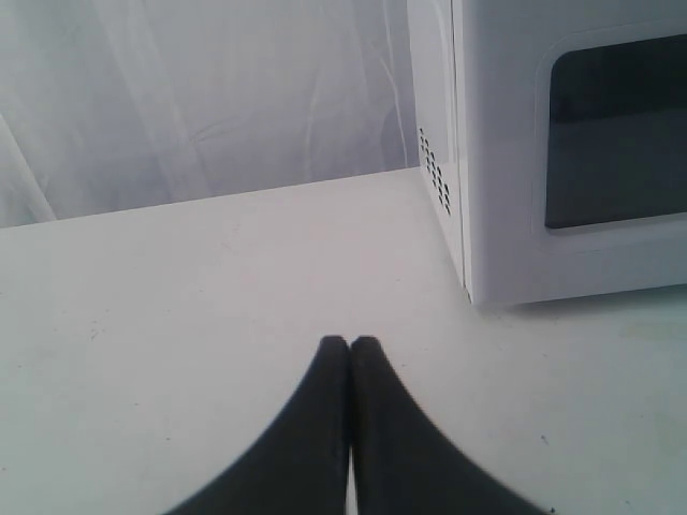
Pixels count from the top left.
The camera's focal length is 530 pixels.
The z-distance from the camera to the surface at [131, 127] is 0.652 m.
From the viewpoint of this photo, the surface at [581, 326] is 0.367 m away.
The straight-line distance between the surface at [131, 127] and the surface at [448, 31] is 0.489 m.
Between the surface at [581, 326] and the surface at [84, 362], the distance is 0.379 m.
